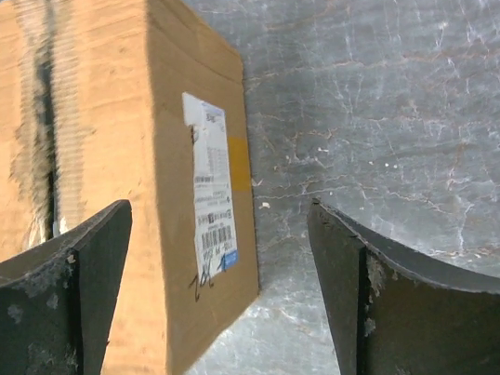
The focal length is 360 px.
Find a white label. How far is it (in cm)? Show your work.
Position in the image: (211, 187)
Edges: (203, 101), (218, 272)
Size in pixels = sqrt((218 - 203)^2 + (272 - 101)^2) = 172 px
True size: about 12.5 cm
Distance from the camera = focal length * true size / size in pixels = 360 * 12.5 / 172 = 26.2 cm
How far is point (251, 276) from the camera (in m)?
0.335
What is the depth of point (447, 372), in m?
0.063
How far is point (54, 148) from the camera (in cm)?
22.7
